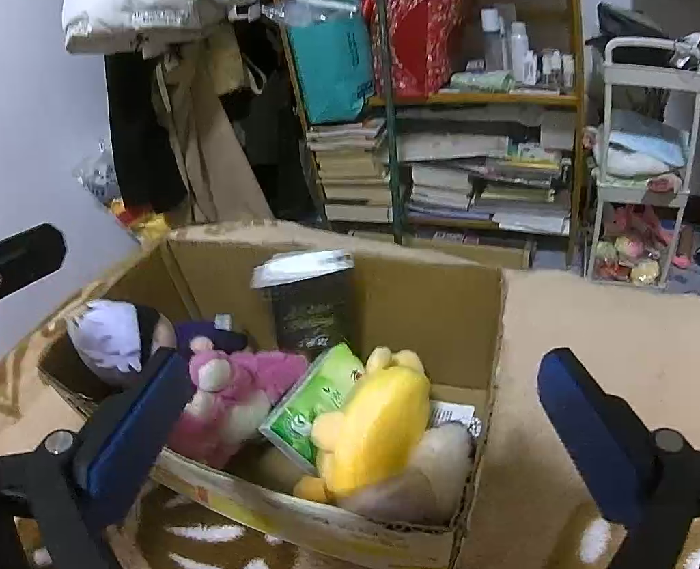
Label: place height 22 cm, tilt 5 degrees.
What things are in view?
In view are an open box holding plush toys, a green packet and a dark cup-like item, with shelves of books, bags, bottles, hanging clothes and a white cart behind.
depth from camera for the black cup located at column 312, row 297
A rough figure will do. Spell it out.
ten inches
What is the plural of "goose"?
Geese
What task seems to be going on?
A gripper seems to be picking items from, or placing them into, an open box.
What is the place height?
The place height is 22 cm.
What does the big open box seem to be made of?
It seems to be made of brown cardboard.
